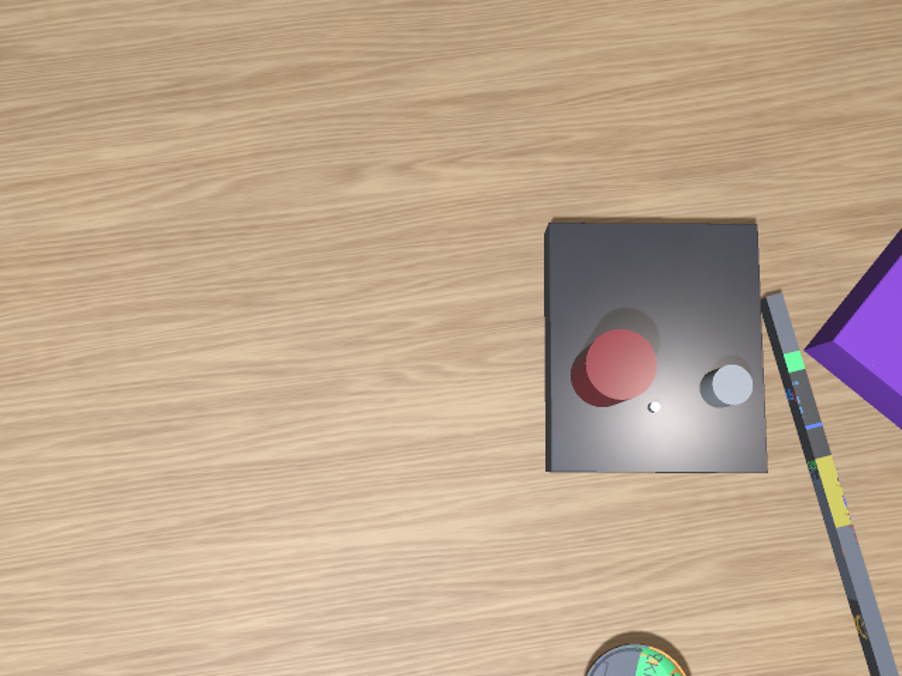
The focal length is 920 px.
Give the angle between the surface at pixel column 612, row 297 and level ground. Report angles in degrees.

0

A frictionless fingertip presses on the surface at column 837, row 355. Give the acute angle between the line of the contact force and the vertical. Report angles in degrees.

89

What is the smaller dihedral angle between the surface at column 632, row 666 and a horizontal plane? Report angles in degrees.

0

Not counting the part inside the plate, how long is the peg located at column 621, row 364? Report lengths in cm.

5.0

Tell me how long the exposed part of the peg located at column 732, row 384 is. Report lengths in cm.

2.2

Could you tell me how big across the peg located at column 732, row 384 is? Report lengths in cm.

1.8

